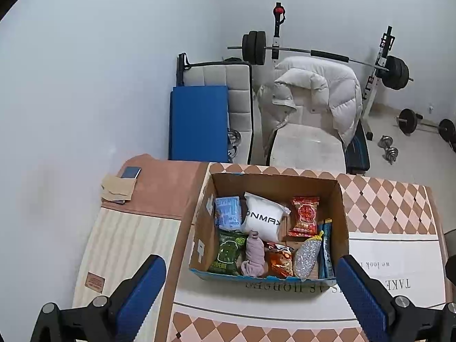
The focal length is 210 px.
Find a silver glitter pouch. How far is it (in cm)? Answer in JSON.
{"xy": [306, 257], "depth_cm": 47.4}
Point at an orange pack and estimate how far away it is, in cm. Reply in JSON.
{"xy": [279, 259], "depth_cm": 48.7}
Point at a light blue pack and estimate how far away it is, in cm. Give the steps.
Position in the image: (228, 213)
Endpoints: (215, 215), (241, 213)
Apparent size = sqrt((241 - 215)**2 + (215 - 213)**2) = 26 px
Real size ~ 7.1 cm
Depth = focal length * real size / apparent size = 210 * 7.1 / 26 = 57.3 cm
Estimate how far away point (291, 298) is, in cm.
47.1
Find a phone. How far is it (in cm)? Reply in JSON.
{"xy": [131, 172], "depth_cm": 69.6}
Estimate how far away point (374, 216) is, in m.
0.580
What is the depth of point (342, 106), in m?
1.044
